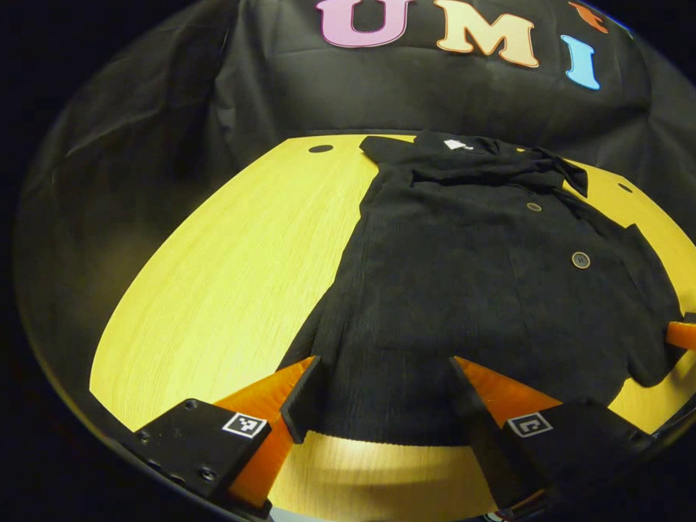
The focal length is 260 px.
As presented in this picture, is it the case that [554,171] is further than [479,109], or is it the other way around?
[479,109]

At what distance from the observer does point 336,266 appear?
0.21m

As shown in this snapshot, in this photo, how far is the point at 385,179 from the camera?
28.7 cm

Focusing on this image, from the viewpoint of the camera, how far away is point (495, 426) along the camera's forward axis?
59mm

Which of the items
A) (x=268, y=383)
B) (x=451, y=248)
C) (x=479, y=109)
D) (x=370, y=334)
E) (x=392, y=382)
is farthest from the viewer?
(x=479, y=109)

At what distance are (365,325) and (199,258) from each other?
201 millimetres

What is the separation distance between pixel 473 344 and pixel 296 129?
2.787ft

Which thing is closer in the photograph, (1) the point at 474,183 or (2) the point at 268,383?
(2) the point at 268,383

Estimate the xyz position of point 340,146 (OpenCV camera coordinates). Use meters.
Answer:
(-0.023, -0.268, 0.468)

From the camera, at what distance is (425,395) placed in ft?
0.39

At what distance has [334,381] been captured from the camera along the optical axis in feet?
0.44

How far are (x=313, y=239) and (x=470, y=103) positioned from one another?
0.69m

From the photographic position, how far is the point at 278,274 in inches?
8.29

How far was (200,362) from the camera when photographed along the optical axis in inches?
5.92

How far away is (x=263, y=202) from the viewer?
1.022 feet

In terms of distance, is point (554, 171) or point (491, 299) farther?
point (554, 171)

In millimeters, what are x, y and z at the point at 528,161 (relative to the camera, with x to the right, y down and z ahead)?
(254, -167, 263)

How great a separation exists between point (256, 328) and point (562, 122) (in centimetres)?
93.0

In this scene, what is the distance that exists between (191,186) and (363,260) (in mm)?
674

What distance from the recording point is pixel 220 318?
0.18 metres

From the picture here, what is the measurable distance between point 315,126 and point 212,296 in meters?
0.73

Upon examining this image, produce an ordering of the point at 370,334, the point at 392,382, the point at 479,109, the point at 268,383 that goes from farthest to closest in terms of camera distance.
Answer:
the point at 479,109 > the point at 370,334 > the point at 392,382 > the point at 268,383

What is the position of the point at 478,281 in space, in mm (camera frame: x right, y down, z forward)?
(97, 18, 168)
